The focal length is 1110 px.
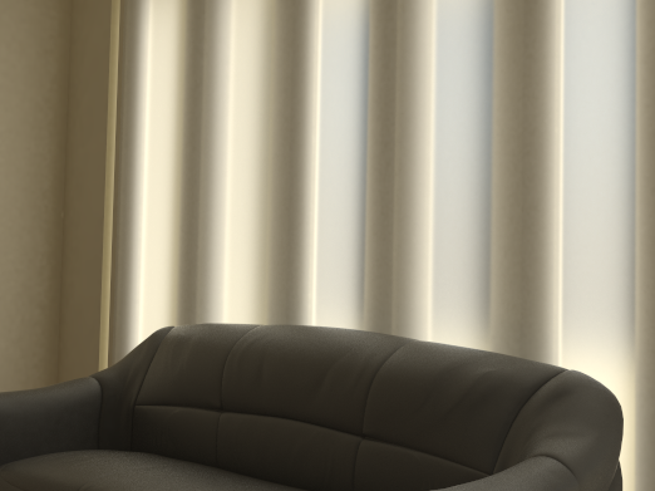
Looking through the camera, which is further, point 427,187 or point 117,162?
point 117,162

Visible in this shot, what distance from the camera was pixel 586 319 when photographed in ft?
11.3

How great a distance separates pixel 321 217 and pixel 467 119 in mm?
764

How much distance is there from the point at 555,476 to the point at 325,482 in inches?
37.3

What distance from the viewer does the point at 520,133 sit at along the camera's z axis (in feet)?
11.9

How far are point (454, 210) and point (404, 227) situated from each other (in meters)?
0.23

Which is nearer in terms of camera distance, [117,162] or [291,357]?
[291,357]

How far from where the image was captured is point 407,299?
3.96m

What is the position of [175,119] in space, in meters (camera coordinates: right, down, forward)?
(-0.67, -0.56, 4.90)

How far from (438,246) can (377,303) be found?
13.7 inches

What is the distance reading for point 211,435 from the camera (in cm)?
400

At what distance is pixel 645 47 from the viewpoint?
131 inches

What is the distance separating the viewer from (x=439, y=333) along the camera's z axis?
3860 mm

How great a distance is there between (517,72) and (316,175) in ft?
3.21

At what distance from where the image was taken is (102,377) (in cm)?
444

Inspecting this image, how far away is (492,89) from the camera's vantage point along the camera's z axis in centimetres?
371

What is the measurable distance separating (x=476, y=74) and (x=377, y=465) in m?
1.33

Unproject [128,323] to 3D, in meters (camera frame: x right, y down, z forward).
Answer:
(-0.90, 0.35, 5.11)

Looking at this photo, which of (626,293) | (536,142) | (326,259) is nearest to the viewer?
(626,293)

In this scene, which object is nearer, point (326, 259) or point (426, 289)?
point (426, 289)

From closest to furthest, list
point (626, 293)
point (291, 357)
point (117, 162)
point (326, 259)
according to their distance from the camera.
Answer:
1. point (626, 293)
2. point (291, 357)
3. point (326, 259)
4. point (117, 162)

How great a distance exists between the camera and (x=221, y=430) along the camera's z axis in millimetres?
3962

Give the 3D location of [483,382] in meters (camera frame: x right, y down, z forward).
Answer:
(0.46, 0.40, 3.31)
